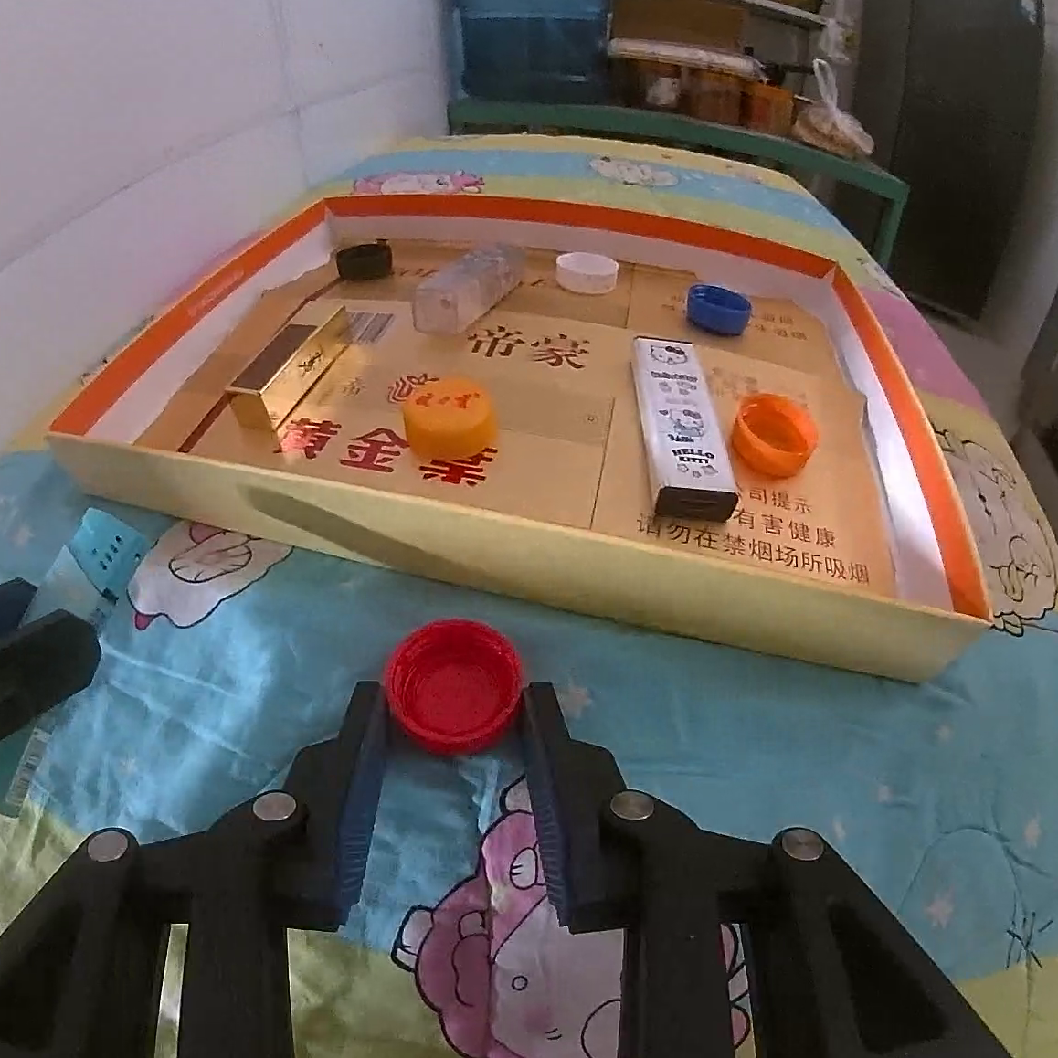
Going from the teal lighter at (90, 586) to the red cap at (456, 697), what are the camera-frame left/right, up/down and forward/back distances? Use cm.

8.8 centimeters to the right; 2.5 centimeters down; 1.1 centimeters forward

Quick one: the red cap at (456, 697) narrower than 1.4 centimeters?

no

